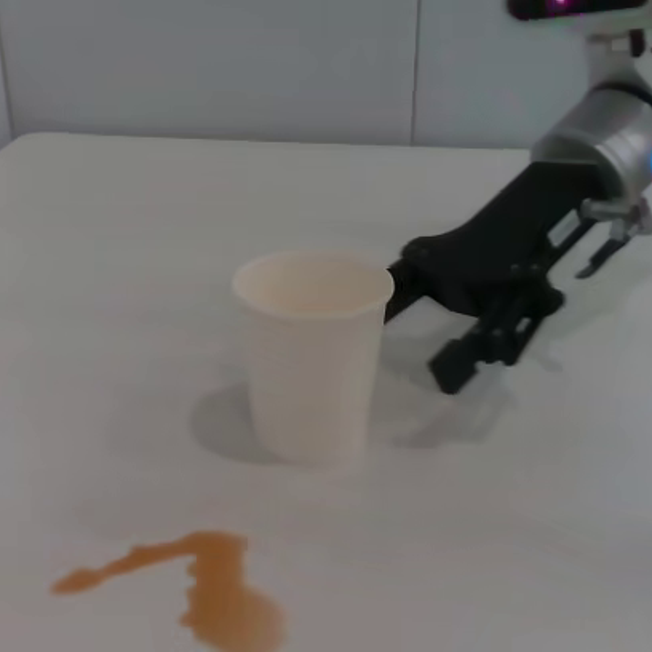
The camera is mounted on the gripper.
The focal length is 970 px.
Planning a pinch grasp on the translucent white plastic cup at pixel <329, 331>: how wide is it? Reply in plain English.
Answer:
The translucent white plastic cup at pixel <329, 331>: about 2.3 inches.
Longest side of the translucent white plastic cup at pixel <329, 331> — how long? Reply in plain English.
Answer:
I'd put the translucent white plastic cup at pixel <329, 331> at 3.9 inches.
I'd like the distance from the camera to the translucent white plastic cup at pixel <329, 331>. Reply in plain English.
Answer:
The camera is 16.0 inches from the translucent white plastic cup at pixel <329, 331>.
